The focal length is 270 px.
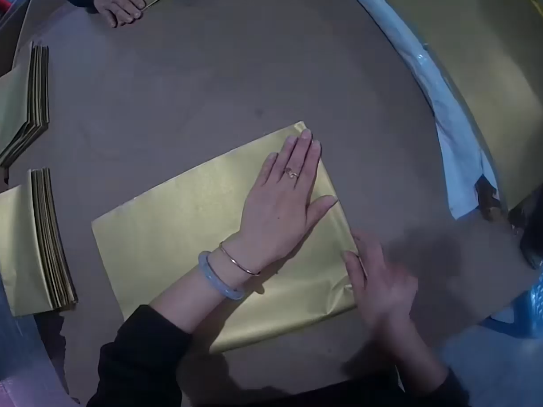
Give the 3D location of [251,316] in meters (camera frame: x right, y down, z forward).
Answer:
(-0.024, 0.143, 0.323)

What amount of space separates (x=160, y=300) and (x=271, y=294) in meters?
0.14

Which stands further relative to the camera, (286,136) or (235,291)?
(286,136)

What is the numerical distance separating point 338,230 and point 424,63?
10.21 inches

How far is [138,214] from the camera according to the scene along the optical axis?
353 millimetres

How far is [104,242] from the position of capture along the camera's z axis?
354 mm

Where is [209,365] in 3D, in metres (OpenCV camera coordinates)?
(-0.086, 0.229, 0.330)

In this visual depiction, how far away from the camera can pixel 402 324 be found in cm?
26.7

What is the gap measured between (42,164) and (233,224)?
15.88 inches

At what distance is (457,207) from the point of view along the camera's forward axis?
1.024ft

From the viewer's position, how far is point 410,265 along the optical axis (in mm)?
323

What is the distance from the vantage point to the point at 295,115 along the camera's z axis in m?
0.34

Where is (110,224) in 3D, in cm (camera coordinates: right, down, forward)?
(-24.2, 2.8, 35.7)

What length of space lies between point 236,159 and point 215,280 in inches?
6.28

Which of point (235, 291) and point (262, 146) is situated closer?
point (235, 291)

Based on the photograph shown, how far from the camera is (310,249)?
1.099 feet

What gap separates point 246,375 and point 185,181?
28.5 cm

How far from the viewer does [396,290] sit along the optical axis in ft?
0.88

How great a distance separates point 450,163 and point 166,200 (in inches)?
15.46

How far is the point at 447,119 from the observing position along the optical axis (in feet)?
0.97
